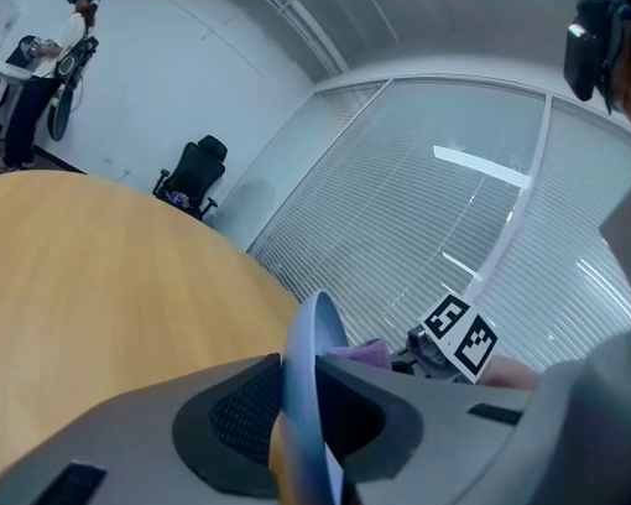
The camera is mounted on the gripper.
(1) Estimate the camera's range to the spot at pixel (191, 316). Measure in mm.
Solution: 271 mm.
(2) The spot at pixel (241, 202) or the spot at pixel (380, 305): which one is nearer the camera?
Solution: The spot at pixel (380, 305).
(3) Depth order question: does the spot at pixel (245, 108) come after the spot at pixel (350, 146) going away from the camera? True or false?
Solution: True.
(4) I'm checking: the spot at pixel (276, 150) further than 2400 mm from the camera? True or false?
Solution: False.
